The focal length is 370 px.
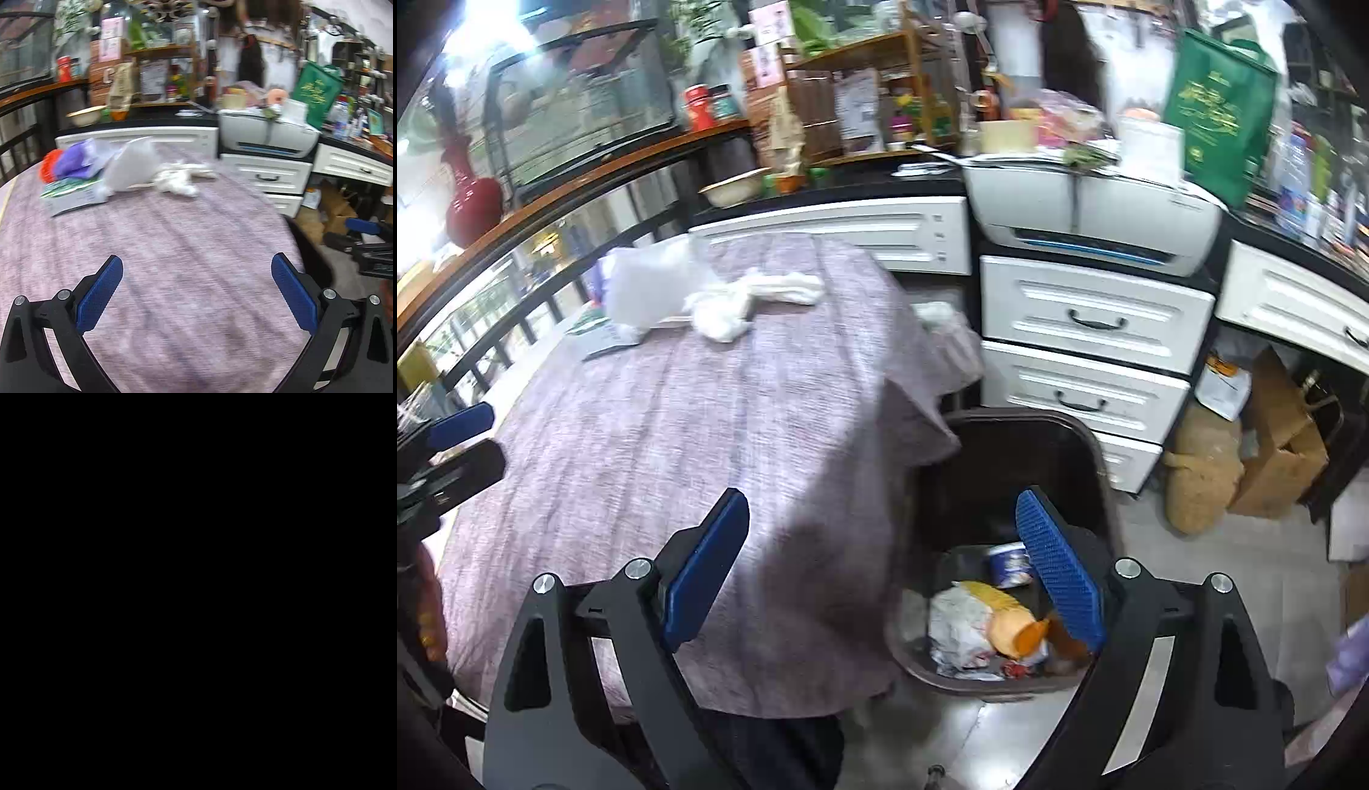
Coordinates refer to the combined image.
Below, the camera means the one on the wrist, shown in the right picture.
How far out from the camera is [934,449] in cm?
33.1

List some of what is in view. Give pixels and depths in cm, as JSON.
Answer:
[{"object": "bin", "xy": [1004, 438], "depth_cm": 42.4}]

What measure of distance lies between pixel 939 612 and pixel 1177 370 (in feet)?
1.940

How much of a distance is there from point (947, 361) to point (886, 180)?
1.221 ft

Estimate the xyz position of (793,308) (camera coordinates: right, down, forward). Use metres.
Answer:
(-0.083, -0.077, 0.324)

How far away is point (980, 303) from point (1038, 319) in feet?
0.378

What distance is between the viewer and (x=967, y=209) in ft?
1.850

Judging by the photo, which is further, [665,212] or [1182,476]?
[665,212]

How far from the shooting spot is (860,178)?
67.4 cm

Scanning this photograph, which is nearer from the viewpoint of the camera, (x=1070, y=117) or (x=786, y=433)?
(x=786, y=433)

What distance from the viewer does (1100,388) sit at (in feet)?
2.116

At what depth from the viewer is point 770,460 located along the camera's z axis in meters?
0.190

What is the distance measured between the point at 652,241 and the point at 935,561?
5.289ft

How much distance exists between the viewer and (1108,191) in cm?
39.5

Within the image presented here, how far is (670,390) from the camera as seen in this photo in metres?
0.260

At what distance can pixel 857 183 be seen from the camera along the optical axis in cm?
63.2

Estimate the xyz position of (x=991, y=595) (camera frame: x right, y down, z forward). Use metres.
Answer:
(0.156, 0.293, 0.473)

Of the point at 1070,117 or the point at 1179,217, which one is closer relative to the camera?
the point at 1179,217
